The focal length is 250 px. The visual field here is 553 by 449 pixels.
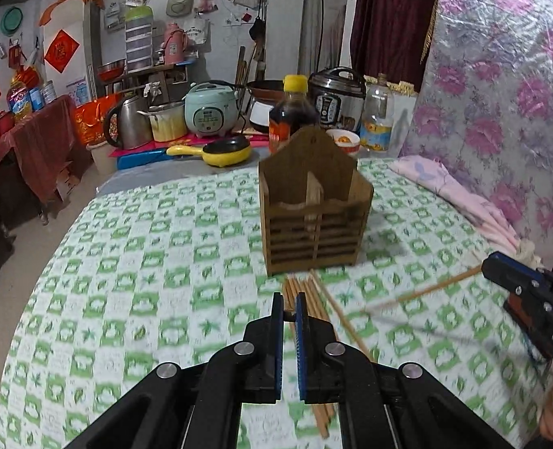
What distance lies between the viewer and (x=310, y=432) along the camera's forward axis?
180 millimetres

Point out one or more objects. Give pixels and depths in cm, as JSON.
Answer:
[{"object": "yellow pan", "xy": [224, 151], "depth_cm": 69.6}, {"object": "dark sauce bottle", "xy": [292, 112], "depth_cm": 31.3}, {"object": "green-and-white tablecloth", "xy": [147, 286], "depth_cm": 33.1}, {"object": "wooden utensil holder", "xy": [313, 229], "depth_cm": 32.8}]

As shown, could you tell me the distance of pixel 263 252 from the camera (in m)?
0.377

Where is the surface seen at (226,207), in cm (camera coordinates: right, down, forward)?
(-10.2, -3.6, 50.5)

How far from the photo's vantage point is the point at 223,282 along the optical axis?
0.346 metres

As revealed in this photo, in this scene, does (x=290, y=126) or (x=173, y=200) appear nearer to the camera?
(x=290, y=126)

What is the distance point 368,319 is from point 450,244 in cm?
27.1

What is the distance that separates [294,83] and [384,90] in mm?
546

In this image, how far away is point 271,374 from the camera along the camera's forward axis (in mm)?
63

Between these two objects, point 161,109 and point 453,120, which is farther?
point 161,109

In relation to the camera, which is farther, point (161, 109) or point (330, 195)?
point (161, 109)

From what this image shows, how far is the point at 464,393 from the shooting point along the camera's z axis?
183 mm

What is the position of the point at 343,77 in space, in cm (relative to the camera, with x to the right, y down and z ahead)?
(27.4, -63.1, 89.7)

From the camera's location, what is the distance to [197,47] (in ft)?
5.719

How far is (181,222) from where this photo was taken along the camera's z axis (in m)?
0.462

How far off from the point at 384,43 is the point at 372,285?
966mm

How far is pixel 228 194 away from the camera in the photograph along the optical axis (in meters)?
0.553

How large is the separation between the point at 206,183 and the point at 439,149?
2.231 feet
